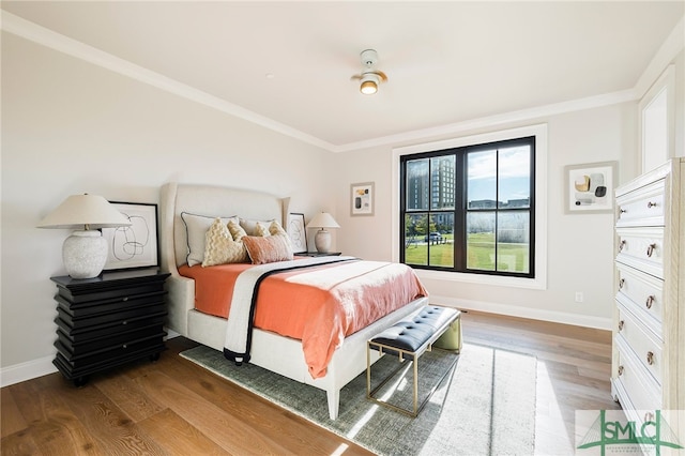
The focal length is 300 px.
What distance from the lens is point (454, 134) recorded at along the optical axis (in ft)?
14.1

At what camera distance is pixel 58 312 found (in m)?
2.33

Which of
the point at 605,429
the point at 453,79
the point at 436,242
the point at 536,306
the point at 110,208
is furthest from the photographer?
the point at 436,242

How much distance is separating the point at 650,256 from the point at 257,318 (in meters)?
2.31

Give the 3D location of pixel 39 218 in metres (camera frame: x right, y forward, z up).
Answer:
(-2.32, 2.27, 0.07)

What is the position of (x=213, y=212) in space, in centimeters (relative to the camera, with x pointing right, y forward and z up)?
(-146, 336, 18)

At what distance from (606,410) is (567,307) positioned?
1994mm

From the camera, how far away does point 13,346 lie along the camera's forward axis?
2.15 meters

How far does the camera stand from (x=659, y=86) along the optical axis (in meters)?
2.60

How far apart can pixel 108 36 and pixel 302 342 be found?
9.07ft

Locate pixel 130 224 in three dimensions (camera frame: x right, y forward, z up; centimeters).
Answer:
(-180, 251, 3)

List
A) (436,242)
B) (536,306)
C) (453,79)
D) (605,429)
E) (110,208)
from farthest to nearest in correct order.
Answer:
(436,242)
(536,306)
(453,79)
(110,208)
(605,429)

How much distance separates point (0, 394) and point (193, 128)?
105 inches

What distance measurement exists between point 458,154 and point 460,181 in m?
0.40

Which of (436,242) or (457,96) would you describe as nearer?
(457,96)

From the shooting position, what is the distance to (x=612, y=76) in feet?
9.53

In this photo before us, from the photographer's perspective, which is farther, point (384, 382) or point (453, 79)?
point (453, 79)

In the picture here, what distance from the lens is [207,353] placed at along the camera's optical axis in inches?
107

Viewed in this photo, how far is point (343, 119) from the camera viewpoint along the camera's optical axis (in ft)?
13.4

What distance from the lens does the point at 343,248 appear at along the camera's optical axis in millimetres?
5414

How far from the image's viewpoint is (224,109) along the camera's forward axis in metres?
3.57

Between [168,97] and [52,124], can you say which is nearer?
[52,124]

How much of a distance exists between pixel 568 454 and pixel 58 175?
386cm
